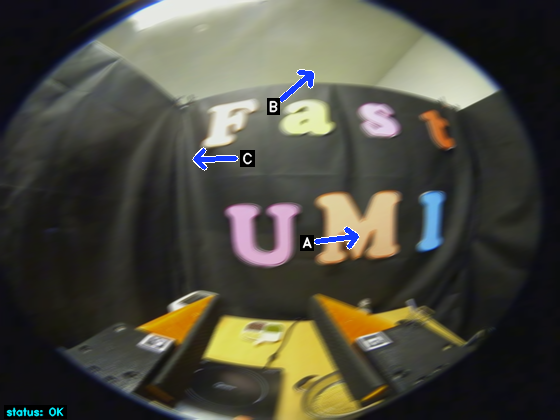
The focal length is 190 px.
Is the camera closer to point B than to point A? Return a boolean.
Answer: False
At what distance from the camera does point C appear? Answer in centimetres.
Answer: 82.1 centimeters
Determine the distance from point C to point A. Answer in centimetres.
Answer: 83.2 centimeters
